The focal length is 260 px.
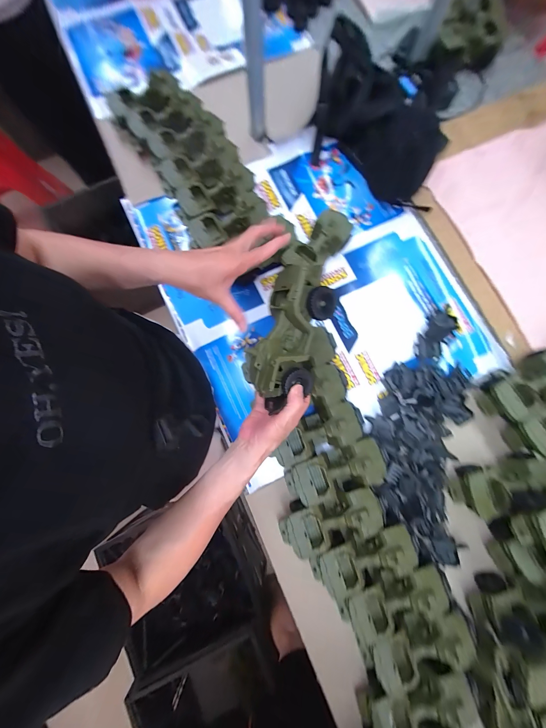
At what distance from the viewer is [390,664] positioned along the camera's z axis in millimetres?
432

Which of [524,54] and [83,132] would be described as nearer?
[524,54]

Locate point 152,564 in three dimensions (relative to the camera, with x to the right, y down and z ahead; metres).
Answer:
(-0.137, 0.228, 0.298)

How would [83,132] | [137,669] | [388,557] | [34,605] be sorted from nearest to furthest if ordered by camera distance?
[34,605] → [388,557] → [137,669] → [83,132]

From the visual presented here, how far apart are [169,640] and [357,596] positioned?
2.710ft

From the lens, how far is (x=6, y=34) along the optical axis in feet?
2.303

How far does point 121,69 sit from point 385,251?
844 mm

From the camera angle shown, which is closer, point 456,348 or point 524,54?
point 456,348

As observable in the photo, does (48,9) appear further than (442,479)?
Yes

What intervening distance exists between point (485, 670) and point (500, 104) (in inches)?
48.47

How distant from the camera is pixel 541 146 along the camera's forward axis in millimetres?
620

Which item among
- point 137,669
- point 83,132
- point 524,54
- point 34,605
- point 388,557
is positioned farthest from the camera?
point 83,132

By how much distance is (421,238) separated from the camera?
0.634m

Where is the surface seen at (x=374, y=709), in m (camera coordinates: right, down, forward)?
(0.165, 0.560, 0.425)

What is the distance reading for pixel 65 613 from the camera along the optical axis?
0.195 m

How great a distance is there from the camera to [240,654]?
970mm

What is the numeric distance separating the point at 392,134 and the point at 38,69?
1024 mm

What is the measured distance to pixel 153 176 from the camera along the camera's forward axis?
0.684 m

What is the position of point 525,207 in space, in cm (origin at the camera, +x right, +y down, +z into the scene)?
(60.7, -37.6, 63.0)

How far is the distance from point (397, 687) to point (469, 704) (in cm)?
12.0

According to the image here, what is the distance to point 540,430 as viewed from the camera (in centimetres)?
49.1

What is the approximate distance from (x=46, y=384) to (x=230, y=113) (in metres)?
0.797

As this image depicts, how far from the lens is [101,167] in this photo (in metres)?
1.002
